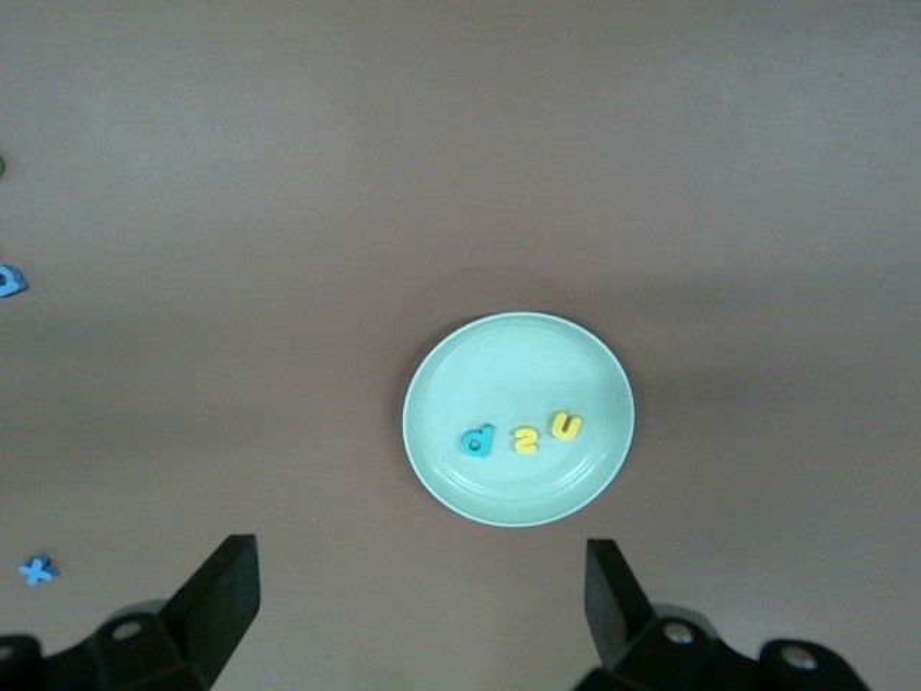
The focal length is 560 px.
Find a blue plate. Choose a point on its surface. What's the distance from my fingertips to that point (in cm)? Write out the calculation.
Where the fingertips would meet: at (427, 550), depth ≈ 16.4 cm
Blue plate: at (515, 373), depth ≈ 48.4 cm
Forward = object depth − fingertip depth = 48.4 − 16.4 = 32.0 cm
Right of the fingertips ≈ 5.6 cm
Down from the fingertips ≈ -3.7 cm
Total distance = √(forward² + right² + down²) = √(32.0² + 5.6² + (-3.7)²) = 32.7 cm
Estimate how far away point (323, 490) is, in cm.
51.7
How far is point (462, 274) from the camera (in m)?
0.465
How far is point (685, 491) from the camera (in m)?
0.522
